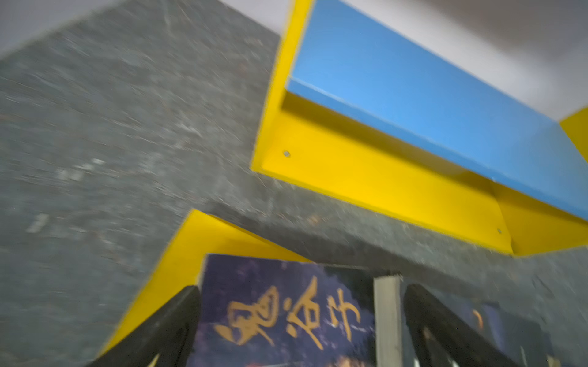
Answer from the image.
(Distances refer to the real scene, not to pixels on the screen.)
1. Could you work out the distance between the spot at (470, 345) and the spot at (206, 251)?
17.6 cm.
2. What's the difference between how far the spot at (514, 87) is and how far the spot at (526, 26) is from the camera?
7.6 cm.
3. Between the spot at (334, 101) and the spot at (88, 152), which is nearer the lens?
The spot at (334, 101).
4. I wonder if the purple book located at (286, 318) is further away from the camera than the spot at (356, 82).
No.
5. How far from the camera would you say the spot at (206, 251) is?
18.0 cm.
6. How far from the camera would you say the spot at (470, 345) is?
6.2 cm.
